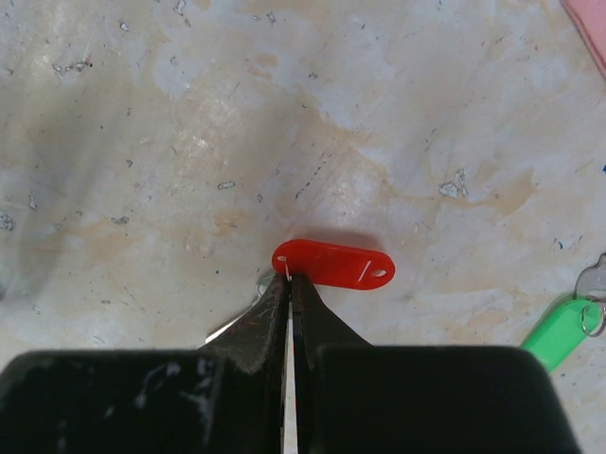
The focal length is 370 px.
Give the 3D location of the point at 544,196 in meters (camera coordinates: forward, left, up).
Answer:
(0.148, -0.098, 0.014)

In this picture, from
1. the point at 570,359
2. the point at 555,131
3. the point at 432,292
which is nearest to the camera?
the point at 555,131

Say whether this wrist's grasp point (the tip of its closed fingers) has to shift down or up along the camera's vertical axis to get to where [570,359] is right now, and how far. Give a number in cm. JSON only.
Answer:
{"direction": "down", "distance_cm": 4.5}

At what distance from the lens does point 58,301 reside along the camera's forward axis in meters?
0.150

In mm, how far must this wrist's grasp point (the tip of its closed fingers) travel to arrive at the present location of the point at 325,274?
13

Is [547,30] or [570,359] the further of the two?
[570,359]

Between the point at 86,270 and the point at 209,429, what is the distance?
0.461ft

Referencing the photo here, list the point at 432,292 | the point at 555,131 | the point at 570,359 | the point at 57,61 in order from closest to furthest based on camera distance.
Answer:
the point at 57,61 → the point at 555,131 → the point at 432,292 → the point at 570,359

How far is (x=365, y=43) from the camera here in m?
0.123

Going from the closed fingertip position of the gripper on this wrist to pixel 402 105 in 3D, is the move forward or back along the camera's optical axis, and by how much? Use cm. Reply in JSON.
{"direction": "back", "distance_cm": 1.8}

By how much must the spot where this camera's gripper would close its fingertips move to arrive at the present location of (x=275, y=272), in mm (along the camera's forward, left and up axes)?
(4, 8, 3)

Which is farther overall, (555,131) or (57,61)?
(555,131)

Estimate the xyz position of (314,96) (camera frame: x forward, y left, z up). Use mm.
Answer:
(128, -4, 46)

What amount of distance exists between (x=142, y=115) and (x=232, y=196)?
4.1 centimetres

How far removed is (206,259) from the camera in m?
0.148

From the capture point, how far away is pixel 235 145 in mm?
132

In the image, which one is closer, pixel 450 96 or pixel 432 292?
pixel 450 96

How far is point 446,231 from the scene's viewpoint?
0.151 m

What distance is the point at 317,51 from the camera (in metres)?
0.123

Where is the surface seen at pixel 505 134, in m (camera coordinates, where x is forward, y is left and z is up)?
(0.138, -0.076, 0.036)

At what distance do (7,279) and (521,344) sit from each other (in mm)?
227

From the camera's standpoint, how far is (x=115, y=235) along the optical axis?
14.2cm

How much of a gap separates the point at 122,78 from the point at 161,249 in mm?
62

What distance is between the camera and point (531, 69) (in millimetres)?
130

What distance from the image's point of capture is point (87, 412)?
30mm

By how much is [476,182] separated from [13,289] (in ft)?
0.619

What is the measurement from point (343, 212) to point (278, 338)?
73 mm
